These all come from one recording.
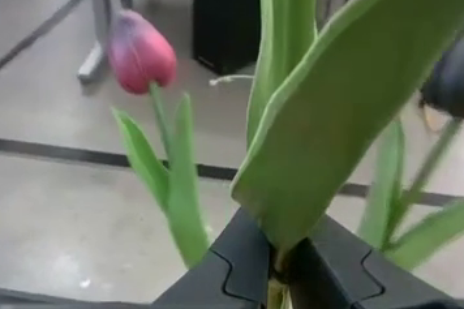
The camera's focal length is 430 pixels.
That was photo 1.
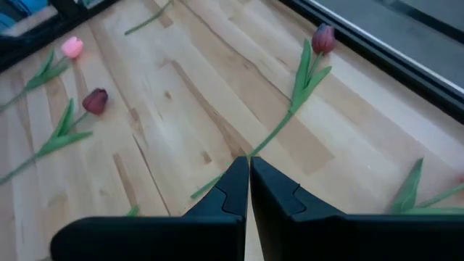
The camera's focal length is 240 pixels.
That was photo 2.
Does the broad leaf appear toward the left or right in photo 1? right
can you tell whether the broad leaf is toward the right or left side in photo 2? left
